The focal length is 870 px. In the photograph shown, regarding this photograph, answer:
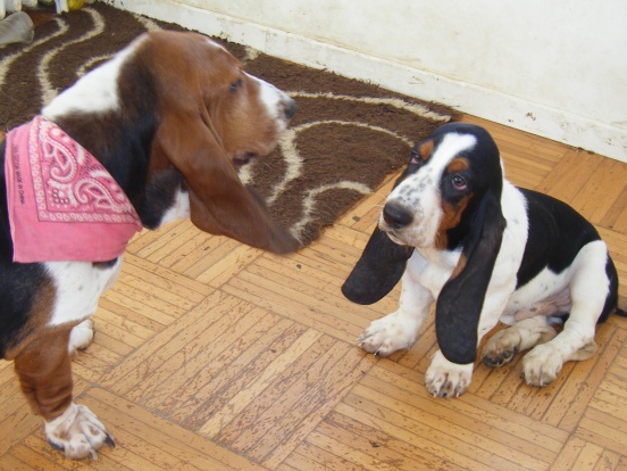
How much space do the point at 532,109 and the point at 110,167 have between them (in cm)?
254

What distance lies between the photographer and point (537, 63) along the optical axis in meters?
3.85

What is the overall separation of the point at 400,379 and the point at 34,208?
48.1 inches

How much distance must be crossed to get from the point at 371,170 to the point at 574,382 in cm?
127

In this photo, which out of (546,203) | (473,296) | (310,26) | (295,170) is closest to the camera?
(473,296)

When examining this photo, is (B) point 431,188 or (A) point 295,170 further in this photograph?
(A) point 295,170

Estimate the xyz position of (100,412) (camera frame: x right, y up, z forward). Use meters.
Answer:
(-0.57, -0.47, 2.30)

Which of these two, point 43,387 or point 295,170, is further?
point 295,170

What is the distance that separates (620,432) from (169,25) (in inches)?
125

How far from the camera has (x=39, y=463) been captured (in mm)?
2149

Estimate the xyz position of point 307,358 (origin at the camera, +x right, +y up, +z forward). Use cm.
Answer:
(-2, -36, 255)

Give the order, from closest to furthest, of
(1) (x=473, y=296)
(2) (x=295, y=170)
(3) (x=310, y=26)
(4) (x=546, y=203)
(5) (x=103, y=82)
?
(5) (x=103, y=82), (1) (x=473, y=296), (4) (x=546, y=203), (2) (x=295, y=170), (3) (x=310, y=26)

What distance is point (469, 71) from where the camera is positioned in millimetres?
4020

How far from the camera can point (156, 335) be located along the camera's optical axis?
259 cm

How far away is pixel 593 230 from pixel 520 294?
1.23 feet

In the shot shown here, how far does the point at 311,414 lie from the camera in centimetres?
237

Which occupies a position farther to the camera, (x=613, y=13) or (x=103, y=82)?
(x=613, y=13)

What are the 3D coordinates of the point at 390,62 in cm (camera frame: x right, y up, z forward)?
(36, 82, 417)

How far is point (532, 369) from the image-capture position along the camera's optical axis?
253 centimetres

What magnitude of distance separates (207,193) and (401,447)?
3.05 ft

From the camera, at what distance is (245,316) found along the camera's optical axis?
2.69m

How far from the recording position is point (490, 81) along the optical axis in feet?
13.1

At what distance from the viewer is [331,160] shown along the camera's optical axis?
354 centimetres
